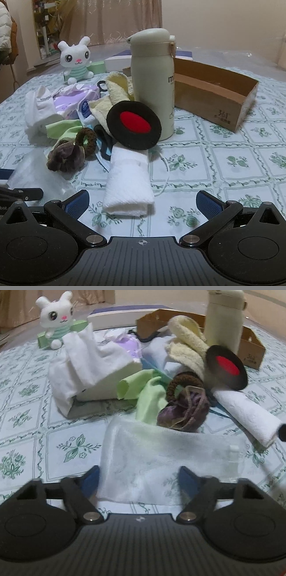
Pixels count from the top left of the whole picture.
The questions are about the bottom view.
Seen from the camera, the green cloth at x=144, y=393 lies at a depth of 20.6 cm.
From the lens, the purple-brown scrunchie at x=184, y=413 is about 15.8 cm away.
From where the picture was taken, pixel x=122, y=316 is about 47.0 cm away.
Measured from the camera, the closer of pixel x=102, y=299 and pixel x=188, y=368 is pixel x=188, y=368.
The depth of pixel x=222, y=367 is 20.6 cm.
The distance between the camera and pixel x=40, y=374 comes out to 29.6 cm.
